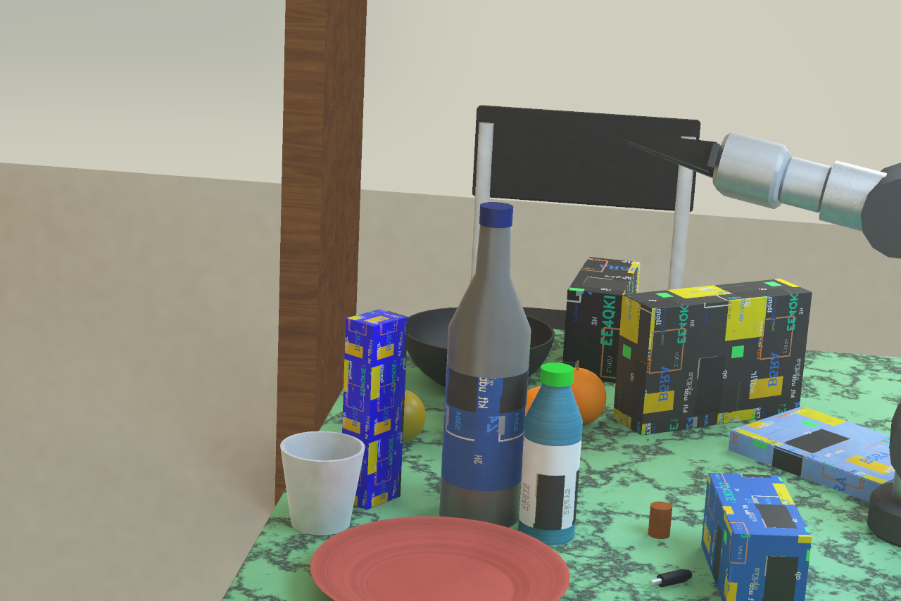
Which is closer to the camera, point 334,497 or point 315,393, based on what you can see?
point 334,497

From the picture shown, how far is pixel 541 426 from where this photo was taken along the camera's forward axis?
1.556 meters

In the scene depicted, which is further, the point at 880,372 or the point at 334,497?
the point at 880,372

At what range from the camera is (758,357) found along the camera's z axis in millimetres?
1918

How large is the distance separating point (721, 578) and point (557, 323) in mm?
1798

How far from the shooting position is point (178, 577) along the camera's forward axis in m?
3.199

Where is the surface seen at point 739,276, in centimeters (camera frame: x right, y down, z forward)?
(91.3, -7.7, 547.5)

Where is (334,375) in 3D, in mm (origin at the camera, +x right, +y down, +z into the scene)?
(-241, 156, 3604)

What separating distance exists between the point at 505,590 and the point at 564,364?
219 mm

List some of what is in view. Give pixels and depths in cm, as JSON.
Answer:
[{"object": "cylinder", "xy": [659, 520], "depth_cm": 160.5}, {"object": "bottle", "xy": [551, 459], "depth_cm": 156.1}]

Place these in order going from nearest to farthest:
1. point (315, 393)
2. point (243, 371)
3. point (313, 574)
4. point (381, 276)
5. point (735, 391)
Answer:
point (313, 574) → point (735, 391) → point (315, 393) → point (243, 371) → point (381, 276)

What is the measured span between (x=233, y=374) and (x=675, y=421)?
255.6 centimetres

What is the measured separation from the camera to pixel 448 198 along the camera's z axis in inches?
249.88

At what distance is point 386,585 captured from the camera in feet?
4.851

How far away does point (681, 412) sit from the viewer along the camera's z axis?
74.36 inches

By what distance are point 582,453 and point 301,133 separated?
1.579 metres

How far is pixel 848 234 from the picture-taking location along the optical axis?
19.994 ft

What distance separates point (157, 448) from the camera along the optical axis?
3.814m
